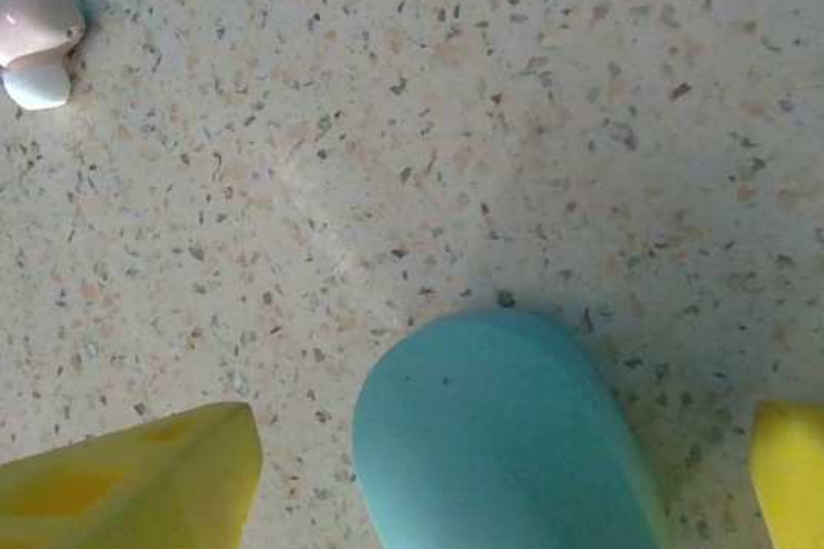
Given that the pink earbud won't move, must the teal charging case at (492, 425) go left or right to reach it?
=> Left.
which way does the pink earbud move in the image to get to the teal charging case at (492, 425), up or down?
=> Down.
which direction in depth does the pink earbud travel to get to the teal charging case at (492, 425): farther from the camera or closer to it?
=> Closer.
